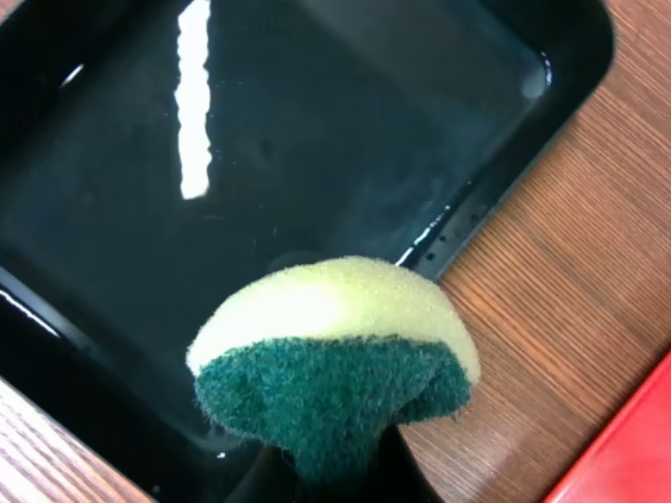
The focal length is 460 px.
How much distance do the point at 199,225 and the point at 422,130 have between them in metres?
0.116

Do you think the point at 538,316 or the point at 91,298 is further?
the point at 538,316

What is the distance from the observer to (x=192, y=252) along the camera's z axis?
21.1 cm

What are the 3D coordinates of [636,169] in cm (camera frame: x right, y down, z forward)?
(15.7, -4.2, 23.3)

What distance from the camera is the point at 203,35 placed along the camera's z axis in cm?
21.1

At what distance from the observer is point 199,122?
211mm

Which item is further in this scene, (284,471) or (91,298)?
(91,298)

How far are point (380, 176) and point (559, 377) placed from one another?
0.137 m

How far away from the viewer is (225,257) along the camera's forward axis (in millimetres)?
212

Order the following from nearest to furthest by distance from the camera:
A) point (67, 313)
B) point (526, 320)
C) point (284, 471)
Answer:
point (284, 471) < point (67, 313) < point (526, 320)

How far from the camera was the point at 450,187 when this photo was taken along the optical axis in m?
0.221

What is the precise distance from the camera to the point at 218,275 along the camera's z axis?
0.212m

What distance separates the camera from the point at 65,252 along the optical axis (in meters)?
0.206

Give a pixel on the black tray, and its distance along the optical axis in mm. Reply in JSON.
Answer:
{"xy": [311, 126], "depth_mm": 215}

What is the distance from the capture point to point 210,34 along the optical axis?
0.211m

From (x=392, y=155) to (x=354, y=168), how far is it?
0.063 ft

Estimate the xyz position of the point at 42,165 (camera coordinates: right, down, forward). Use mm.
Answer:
(-133, -39, 205)

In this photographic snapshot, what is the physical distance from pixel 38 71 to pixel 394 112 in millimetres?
157

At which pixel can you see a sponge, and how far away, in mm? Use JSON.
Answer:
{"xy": [332, 350], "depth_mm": 60}
